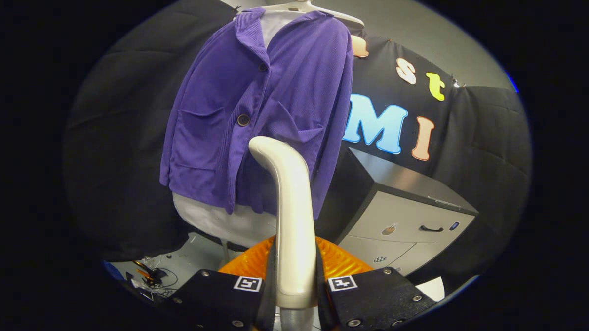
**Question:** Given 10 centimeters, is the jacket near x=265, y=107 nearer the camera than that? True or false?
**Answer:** false

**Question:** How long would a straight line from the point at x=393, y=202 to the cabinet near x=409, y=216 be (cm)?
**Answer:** 7.8

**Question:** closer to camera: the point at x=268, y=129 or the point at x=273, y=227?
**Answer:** point at x=268, y=129

